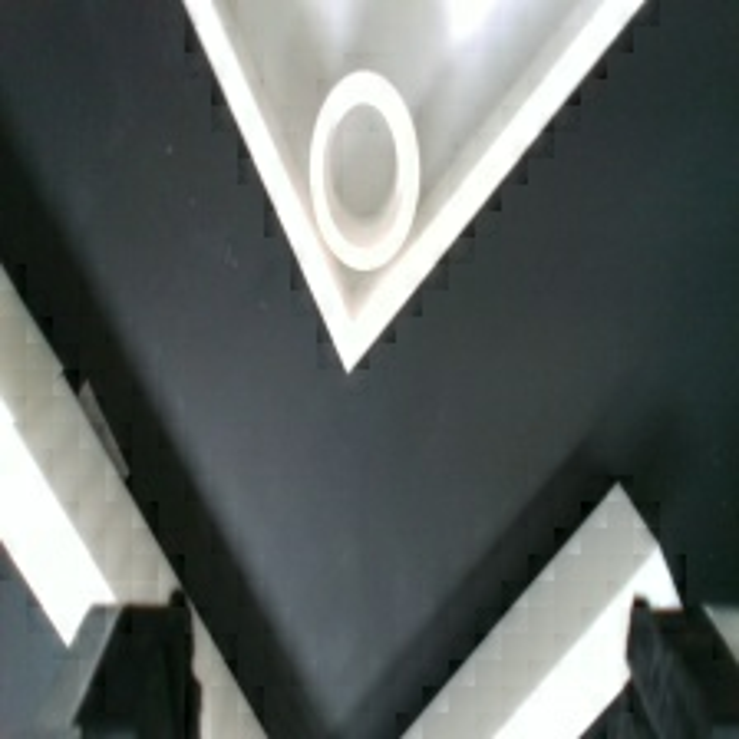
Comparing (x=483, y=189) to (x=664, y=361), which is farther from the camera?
(x=664, y=361)

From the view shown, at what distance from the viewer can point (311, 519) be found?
0.201m

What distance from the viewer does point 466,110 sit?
179 millimetres

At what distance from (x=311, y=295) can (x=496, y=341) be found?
0.225 ft

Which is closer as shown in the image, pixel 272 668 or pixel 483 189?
pixel 483 189

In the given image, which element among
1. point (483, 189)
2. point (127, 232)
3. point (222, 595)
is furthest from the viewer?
point (222, 595)

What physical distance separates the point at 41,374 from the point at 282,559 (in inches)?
3.59

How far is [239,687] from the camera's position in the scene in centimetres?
21.2

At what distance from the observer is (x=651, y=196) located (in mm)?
187

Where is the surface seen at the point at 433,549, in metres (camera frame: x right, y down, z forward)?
(0.023, 0.041, 0.206)

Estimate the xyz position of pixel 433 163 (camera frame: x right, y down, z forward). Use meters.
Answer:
(0.021, -0.039, 0.181)

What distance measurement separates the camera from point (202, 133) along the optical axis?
0.578 ft

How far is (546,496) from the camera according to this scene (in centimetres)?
20.4

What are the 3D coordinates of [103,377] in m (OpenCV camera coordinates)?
(-0.098, 0.003, 0.189)

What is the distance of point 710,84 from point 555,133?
5.5 centimetres

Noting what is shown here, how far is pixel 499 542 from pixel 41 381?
16.9 cm

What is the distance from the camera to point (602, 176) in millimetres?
185

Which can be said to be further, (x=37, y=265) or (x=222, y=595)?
(x=222, y=595)

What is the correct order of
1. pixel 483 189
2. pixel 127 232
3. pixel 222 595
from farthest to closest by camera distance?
1. pixel 222 595
2. pixel 127 232
3. pixel 483 189

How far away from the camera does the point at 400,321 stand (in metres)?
0.190

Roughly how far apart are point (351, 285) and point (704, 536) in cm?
15.4

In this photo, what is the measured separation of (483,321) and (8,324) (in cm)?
16.3

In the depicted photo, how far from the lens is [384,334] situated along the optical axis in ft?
0.625
